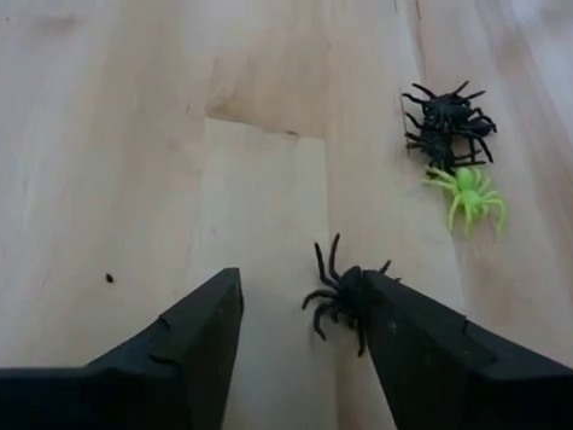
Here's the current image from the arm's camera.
Give me the depth of the point at [263, 255]. Use metres. Approximately 0.112 m
Please tell me the depth of the point at [526, 185] as seen from the camera. Use metres. Approximately 0.155 m
Give the 3D distance separating the point at [344, 21] and the point at [549, 89]. Use metres. Approximately 0.103 m
